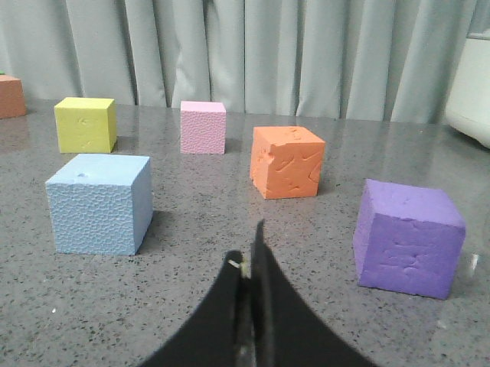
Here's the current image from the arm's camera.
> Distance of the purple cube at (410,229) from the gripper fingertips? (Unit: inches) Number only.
6.7
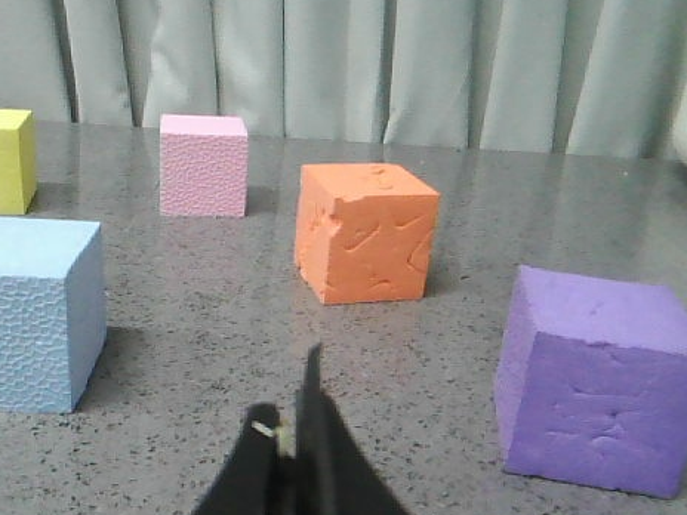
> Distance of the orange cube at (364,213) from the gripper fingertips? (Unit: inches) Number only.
10.6
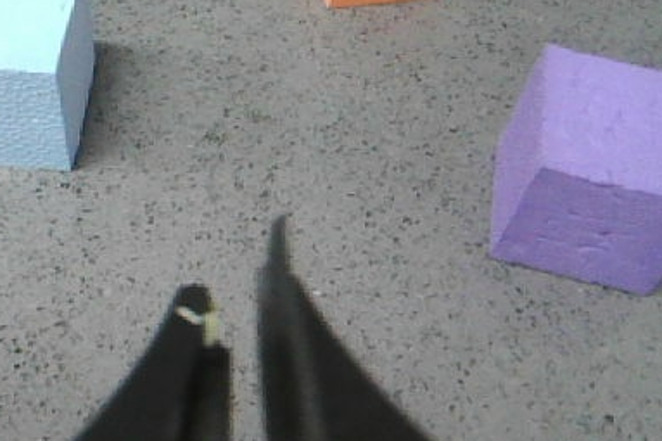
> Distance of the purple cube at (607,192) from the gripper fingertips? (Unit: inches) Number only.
8.2
